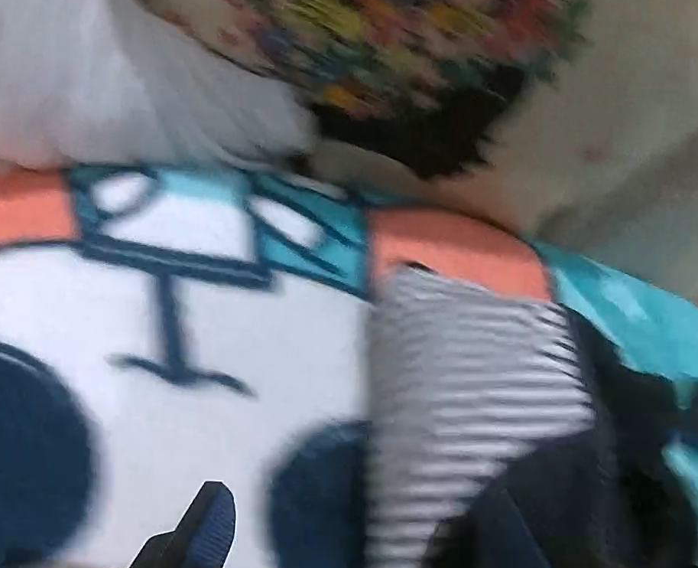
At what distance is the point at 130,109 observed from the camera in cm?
20.1

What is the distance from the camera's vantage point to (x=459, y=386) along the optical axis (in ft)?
0.501

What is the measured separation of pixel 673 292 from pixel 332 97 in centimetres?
42.4

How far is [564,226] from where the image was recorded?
0.363 meters

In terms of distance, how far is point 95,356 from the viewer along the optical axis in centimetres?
16.4

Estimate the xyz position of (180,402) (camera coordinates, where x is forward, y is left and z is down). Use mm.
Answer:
(164, 64, 42)

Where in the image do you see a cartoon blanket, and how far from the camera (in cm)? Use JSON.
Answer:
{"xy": [28, 313], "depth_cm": 16.5}

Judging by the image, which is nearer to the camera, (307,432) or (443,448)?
(443,448)

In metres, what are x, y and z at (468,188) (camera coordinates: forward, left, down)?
(0.267, -0.069, -0.057)

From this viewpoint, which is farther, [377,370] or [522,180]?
[522,180]

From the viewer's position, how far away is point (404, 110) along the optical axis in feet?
0.707

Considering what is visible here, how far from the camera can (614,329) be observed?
30.2 centimetres

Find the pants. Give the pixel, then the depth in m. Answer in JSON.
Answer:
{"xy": [472, 419], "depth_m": 0.144}

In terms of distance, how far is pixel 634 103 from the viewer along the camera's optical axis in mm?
197

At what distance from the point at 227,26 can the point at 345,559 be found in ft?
0.760

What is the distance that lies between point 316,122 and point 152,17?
106 millimetres

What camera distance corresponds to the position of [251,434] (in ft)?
0.540

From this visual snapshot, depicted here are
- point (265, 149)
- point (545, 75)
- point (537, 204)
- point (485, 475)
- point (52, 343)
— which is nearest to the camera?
point (485, 475)

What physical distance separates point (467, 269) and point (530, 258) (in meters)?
0.071
